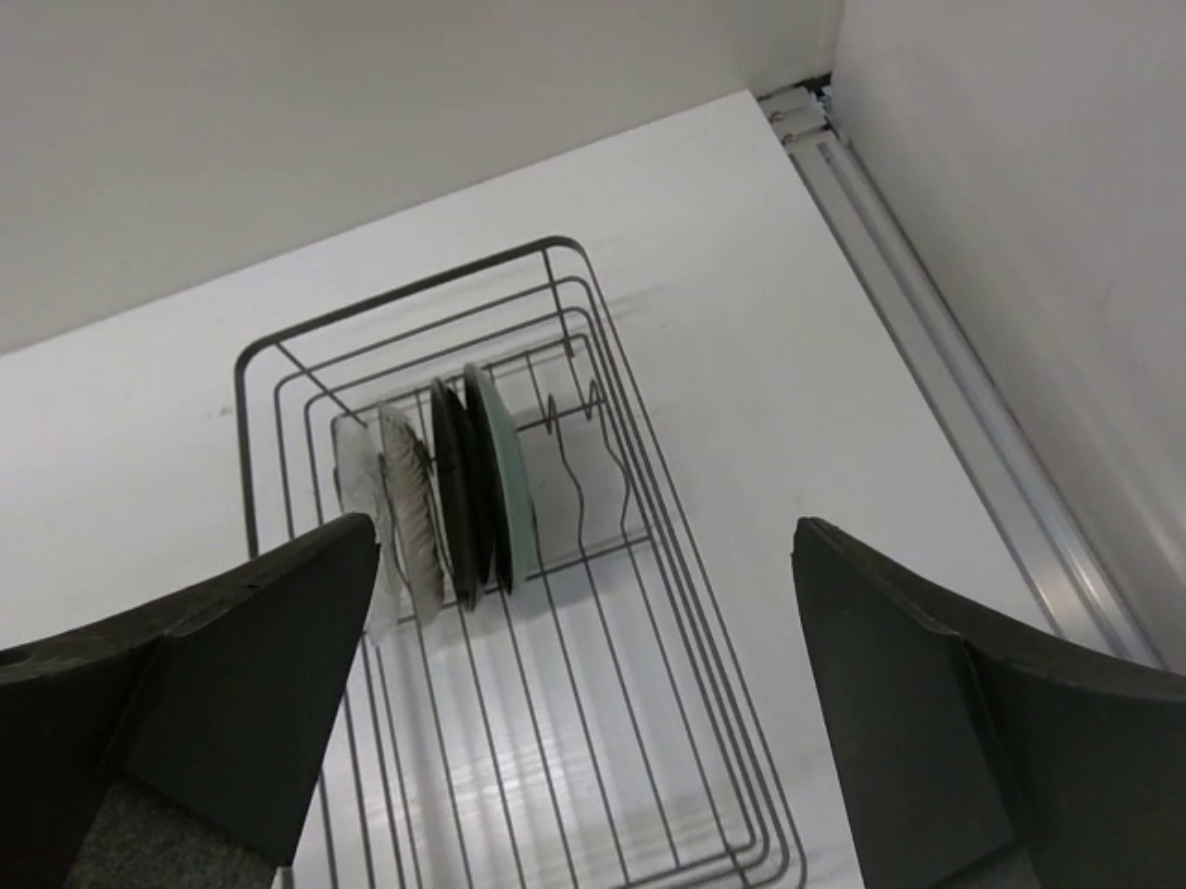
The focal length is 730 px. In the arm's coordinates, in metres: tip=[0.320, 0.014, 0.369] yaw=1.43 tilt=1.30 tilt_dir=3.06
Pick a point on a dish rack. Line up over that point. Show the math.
Dish rack: at (558, 736)
Spot straight below the gripper: (704, 691)
Error right in the image ≈ -0.094 m
Error up in the image ≈ -0.026 m
Image right, in the arm's axes = (cos(yaw), sin(yaw)) = (cos(1.43), sin(1.43)) = (0.140, 0.990)
Image up, in the arm's axes = (-sin(yaw), cos(yaw)) = (-0.990, 0.140)
Move = error right * image right + error up * image up = -0.094 * (0.140, 0.990) + (-0.026) * (-0.990, 0.140) = (0.013, -0.097) m
Goal = tip + move = (0.320, 0.014) + (0.013, -0.097) = (0.333, -0.083) m
Length of the move = sqrt(0.013^2 + (-0.097)^2) = 0.098 m
Lined up already (within 0.02 m)? 0.098 >= 0.02, so no
